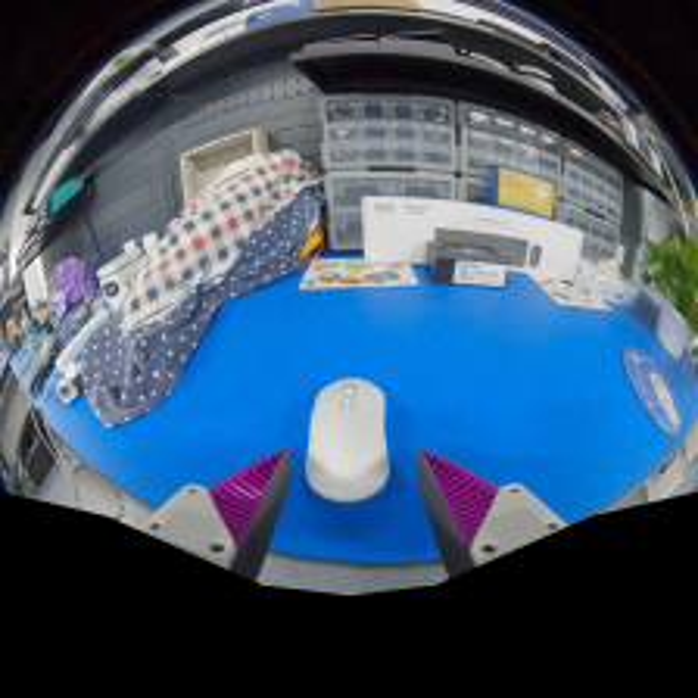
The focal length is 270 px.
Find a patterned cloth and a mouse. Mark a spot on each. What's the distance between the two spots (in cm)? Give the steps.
Patterned cloth: at (126, 375), depth: about 28.8 cm
Mouse: at (347, 450), depth: about 19.0 cm
Gap across the image: about 32.1 cm
Depth gap = 28.8 - 19.0 = 9.8 cm
Straight-line distance = sqrt(gap across the image^2 + depth gap^2) = sqrt(32.1^2 + 9.8^2) = 33.6 cm
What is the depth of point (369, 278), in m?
0.481
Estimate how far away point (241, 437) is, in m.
0.228
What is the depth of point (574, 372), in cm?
26.0
